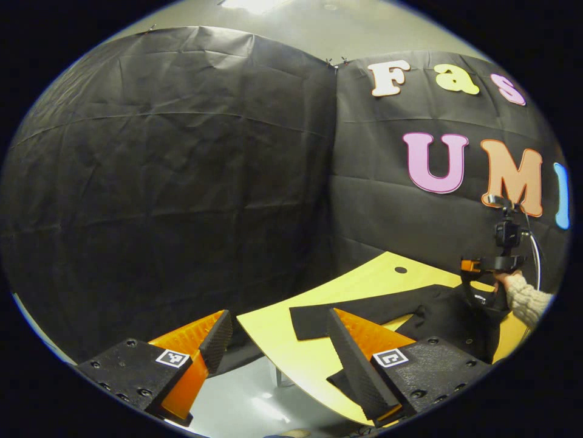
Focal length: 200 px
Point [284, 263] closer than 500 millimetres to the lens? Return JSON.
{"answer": false}

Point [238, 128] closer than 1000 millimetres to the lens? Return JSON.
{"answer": true}

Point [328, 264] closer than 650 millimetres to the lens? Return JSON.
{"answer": false}

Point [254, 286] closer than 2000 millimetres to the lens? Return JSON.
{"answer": true}

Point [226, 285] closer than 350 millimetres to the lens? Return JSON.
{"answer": false}

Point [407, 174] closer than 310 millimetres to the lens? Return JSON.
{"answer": false}

